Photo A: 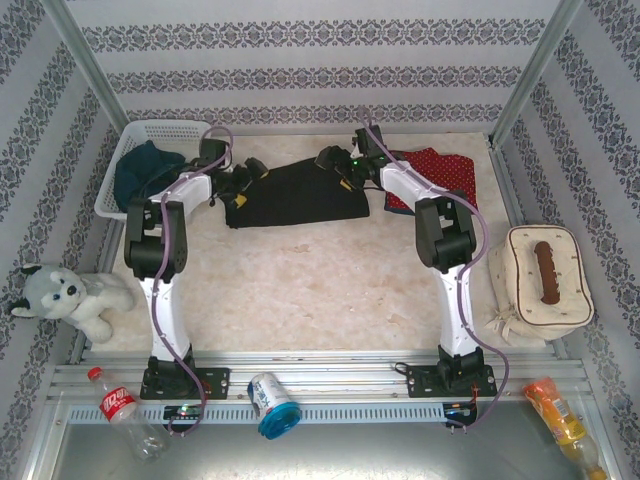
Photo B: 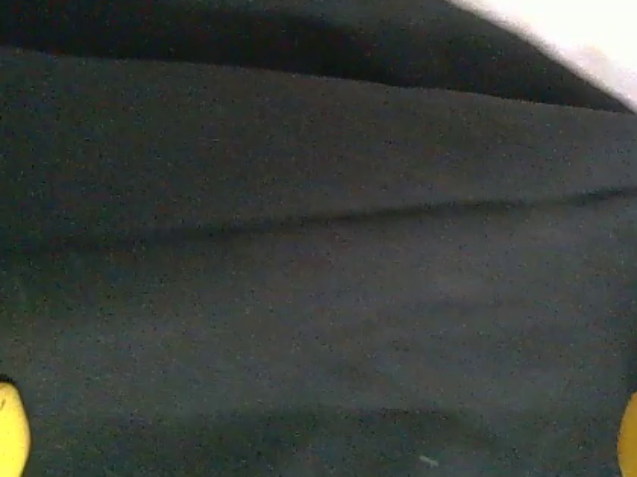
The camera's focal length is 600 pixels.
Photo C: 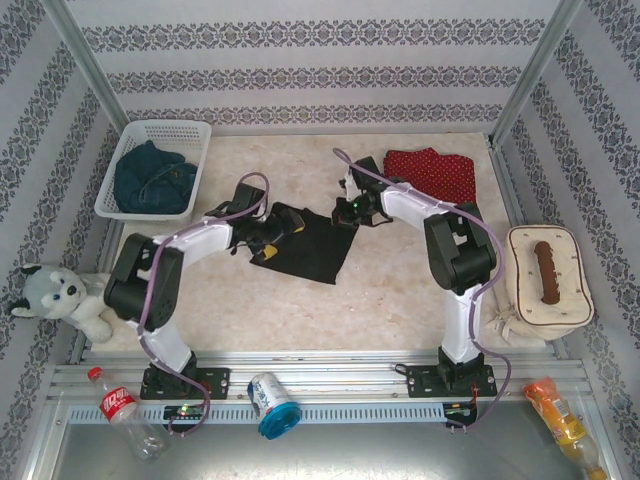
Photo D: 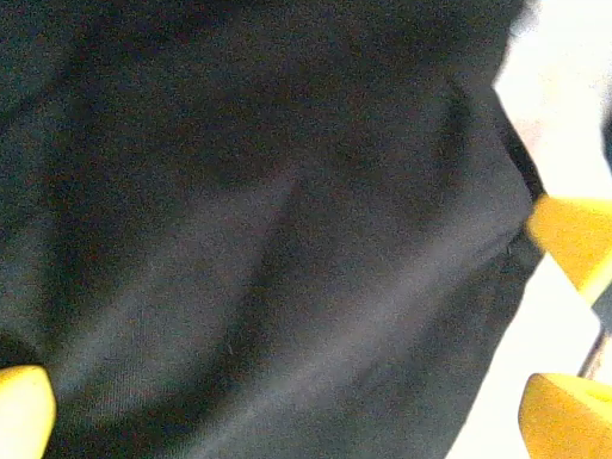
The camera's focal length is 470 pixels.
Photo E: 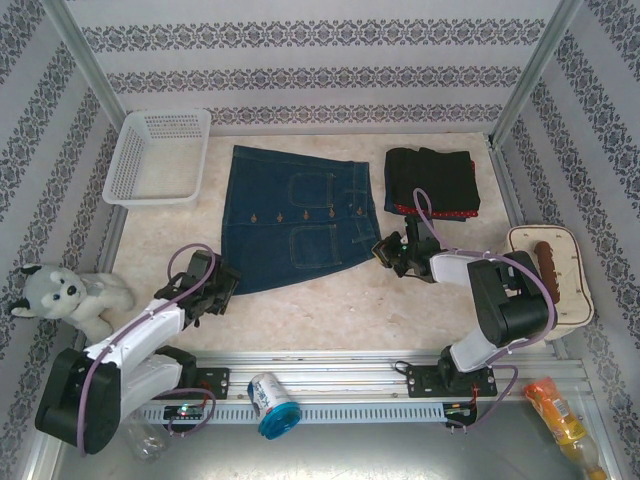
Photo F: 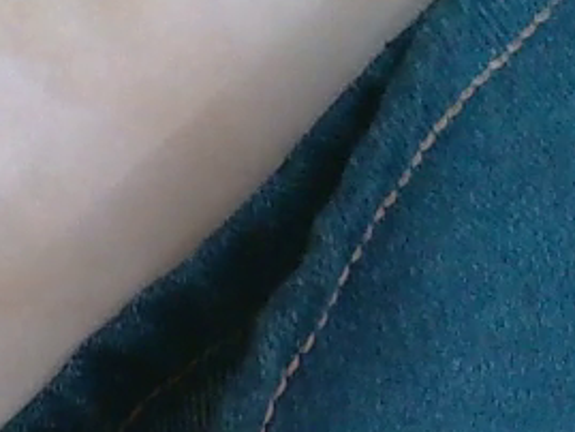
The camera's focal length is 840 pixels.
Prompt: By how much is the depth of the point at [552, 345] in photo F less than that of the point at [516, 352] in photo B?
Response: 0.089 m

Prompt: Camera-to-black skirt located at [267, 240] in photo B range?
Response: About 0.138 m

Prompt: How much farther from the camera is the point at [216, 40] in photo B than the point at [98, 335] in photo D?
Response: 0.022 m

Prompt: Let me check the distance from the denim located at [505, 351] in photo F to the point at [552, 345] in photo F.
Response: About 0.013 m

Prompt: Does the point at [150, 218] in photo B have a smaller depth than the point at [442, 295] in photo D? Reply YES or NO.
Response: YES

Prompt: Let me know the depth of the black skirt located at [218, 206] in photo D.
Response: About 0.112 m

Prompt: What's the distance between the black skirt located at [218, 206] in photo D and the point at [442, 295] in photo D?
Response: About 0.115 m

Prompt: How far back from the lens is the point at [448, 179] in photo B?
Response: About 0.176 m

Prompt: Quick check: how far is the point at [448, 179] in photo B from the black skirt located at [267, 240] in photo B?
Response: About 0.065 m

